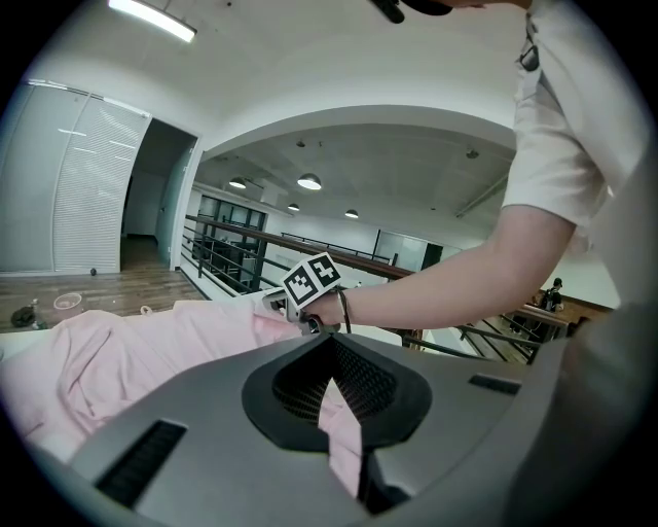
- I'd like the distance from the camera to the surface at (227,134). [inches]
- Its depth is about 63.9 in.
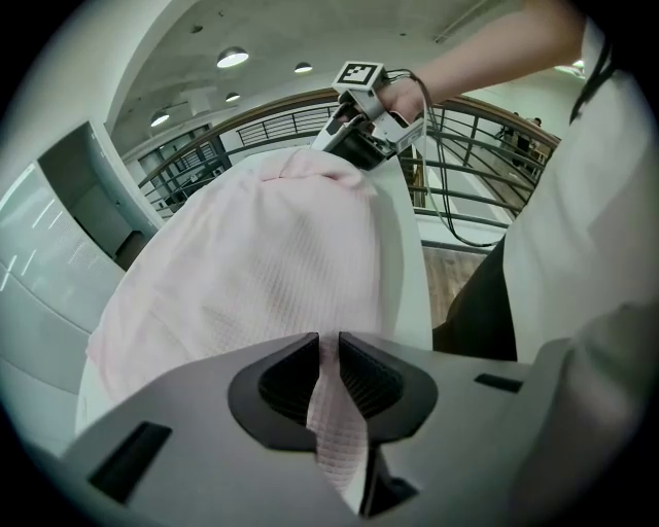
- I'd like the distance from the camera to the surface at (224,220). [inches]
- Its depth is about 9.4 in.
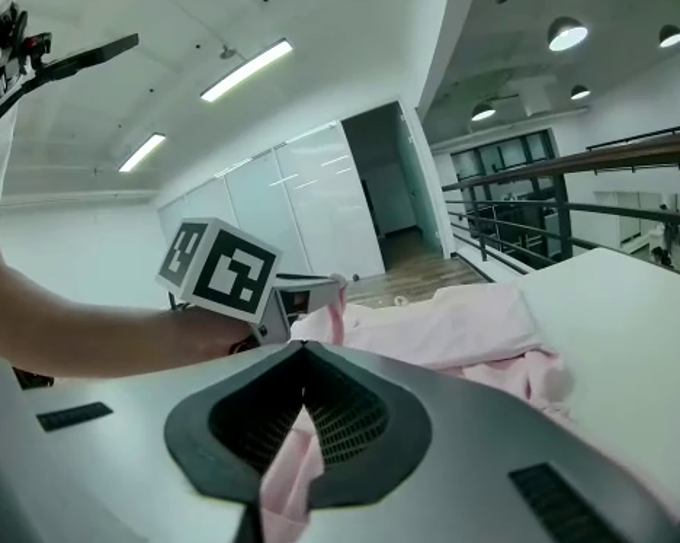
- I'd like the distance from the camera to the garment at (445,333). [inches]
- Its depth is about 15.3 in.
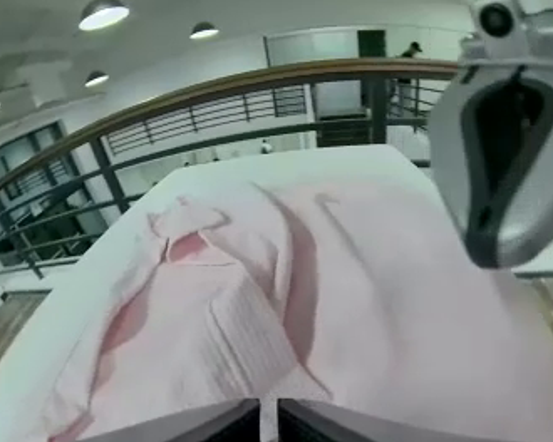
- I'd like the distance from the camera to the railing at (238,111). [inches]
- Its depth is about 256.8 in.
